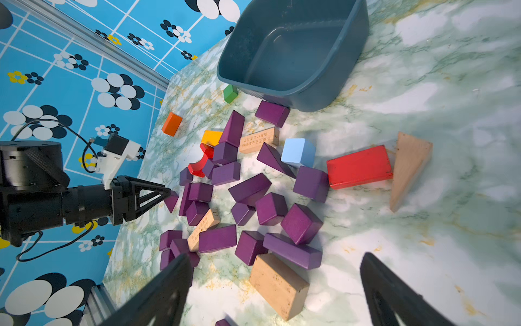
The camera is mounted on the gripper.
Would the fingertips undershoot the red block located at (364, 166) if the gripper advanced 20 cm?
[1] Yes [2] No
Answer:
2
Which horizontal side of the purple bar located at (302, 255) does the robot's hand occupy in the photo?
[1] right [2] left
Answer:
2
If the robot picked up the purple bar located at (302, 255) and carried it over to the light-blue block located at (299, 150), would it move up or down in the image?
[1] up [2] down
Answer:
1
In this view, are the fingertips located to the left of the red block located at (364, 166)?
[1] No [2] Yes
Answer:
2
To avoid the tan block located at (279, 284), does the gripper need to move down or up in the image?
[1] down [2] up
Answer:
2
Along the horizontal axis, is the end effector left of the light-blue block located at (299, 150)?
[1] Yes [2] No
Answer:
1
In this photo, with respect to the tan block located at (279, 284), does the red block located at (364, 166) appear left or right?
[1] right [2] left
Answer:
1
